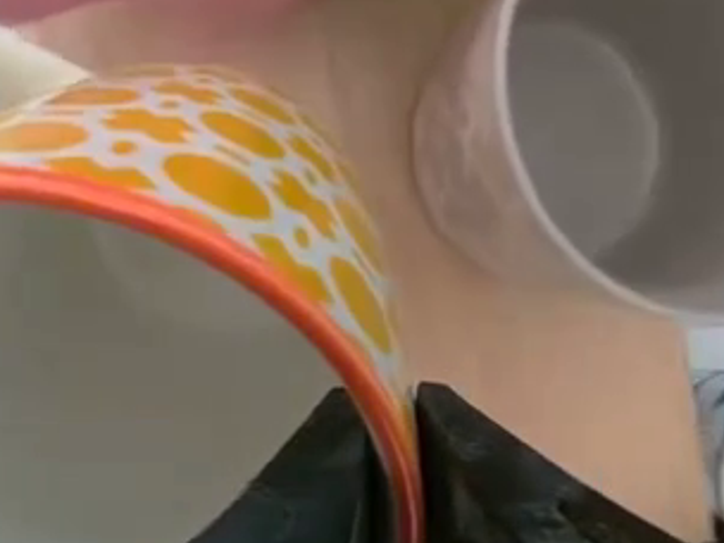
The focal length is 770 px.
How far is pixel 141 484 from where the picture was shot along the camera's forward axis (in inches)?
5.67

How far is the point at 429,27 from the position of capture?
0.823ft

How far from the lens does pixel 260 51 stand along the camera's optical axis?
24.0 centimetres

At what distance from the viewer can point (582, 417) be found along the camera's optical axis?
0.880 feet

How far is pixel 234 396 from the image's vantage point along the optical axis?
16.0cm

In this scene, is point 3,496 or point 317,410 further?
point 3,496

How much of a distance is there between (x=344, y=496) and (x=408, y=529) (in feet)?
0.064

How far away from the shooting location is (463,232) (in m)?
0.233

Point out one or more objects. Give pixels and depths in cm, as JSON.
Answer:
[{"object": "yellow-and-orange dotted mug", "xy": [41, 329], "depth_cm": 14.7}]

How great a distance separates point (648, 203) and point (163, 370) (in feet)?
0.586

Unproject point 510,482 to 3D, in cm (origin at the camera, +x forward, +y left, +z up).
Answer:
(7.4, -1.4, -2.0)

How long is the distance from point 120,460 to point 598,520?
0.106 m

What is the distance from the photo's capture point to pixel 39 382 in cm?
14.4

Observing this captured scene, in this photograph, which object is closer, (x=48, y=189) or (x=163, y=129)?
(x=48, y=189)

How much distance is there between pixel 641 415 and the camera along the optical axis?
0.273 m

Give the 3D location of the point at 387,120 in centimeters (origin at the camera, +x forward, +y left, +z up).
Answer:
(24.9, -0.8, 4.8)

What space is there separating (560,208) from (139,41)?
0.477ft

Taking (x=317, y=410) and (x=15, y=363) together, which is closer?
(x=317, y=410)
